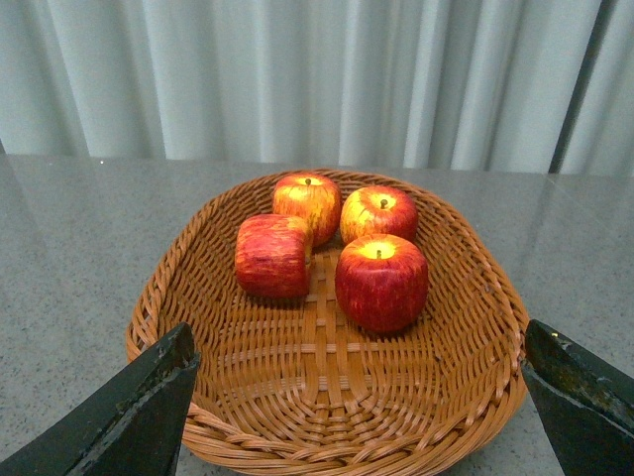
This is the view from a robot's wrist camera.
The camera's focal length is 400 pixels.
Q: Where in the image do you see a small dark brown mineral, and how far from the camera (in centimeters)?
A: can't see any small dark brown mineral
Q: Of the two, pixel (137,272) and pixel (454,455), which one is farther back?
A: pixel (137,272)
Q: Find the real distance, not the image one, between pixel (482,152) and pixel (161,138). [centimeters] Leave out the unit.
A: 55.4
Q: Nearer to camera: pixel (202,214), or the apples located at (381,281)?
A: apples located at (381,281)
